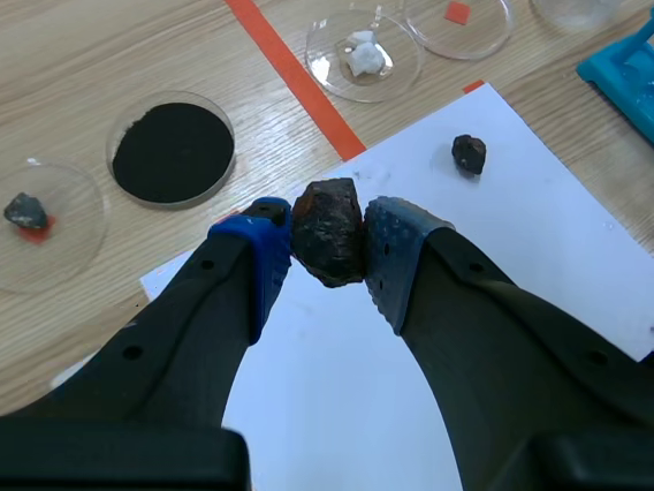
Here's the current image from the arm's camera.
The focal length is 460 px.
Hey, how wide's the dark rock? 2.2 cm
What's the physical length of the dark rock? 3.4 cm
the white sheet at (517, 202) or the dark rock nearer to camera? The dark rock
